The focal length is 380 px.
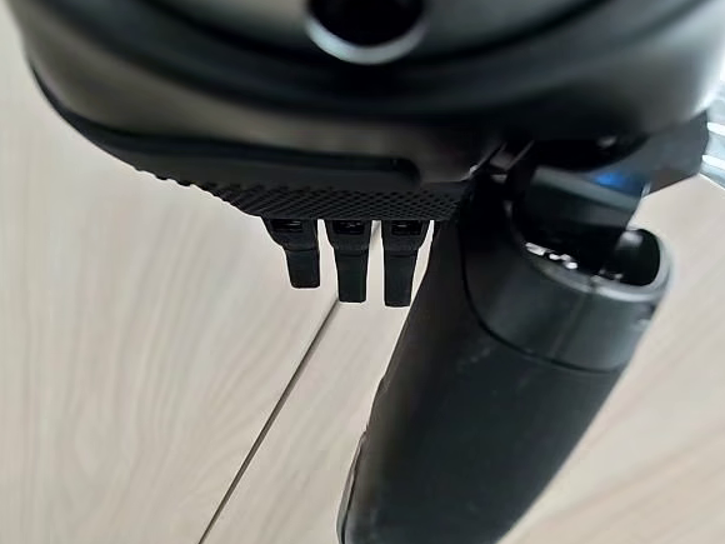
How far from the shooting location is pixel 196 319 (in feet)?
0.914

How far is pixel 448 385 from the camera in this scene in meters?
0.068

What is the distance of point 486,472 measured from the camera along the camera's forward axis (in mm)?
71

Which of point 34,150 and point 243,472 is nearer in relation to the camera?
point 34,150

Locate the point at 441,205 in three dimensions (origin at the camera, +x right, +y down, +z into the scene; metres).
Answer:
(0.015, -0.012, 0.070)

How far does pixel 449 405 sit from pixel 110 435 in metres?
0.364

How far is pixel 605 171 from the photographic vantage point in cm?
5.3

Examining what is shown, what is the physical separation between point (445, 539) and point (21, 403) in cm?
35.3

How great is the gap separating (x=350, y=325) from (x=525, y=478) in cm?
23.0

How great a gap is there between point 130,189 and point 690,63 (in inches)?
9.83

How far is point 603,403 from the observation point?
2.50 inches

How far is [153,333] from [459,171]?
0.926 ft

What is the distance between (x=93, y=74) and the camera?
50 mm

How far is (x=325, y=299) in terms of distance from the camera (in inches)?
11.06

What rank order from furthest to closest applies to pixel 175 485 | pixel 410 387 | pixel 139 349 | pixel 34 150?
pixel 175 485
pixel 139 349
pixel 34 150
pixel 410 387

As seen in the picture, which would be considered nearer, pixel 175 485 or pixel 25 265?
pixel 25 265

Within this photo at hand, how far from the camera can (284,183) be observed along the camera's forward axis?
0.224 feet

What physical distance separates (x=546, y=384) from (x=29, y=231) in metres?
0.282

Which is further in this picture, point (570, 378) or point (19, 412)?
point (19, 412)

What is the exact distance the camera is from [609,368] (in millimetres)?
57

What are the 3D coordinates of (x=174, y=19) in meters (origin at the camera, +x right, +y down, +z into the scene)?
(-0.020, -0.027, 0.043)

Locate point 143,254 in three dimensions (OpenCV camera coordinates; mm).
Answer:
(-137, -11, 248)

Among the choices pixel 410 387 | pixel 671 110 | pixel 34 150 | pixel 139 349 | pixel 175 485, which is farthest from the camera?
pixel 175 485
